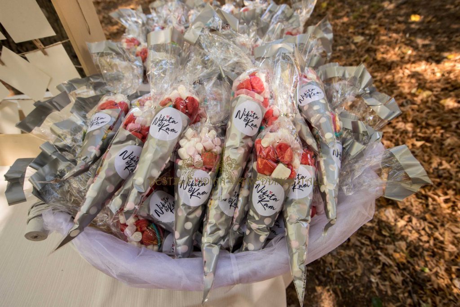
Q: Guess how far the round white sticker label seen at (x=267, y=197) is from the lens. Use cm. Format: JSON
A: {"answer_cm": 40.1}
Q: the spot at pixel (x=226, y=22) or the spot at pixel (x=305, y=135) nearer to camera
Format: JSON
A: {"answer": "spot at pixel (x=305, y=135)"}
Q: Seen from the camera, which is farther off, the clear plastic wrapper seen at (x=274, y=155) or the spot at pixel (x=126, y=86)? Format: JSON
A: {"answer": "spot at pixel (x=126, y=86)"}
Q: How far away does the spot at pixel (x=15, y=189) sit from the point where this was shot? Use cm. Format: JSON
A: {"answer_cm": 42.6}
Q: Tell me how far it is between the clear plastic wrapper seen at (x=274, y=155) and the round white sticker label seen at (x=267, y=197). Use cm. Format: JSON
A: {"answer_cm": 5.4}
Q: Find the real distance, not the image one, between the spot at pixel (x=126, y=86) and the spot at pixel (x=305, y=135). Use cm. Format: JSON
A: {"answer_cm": 33.7}
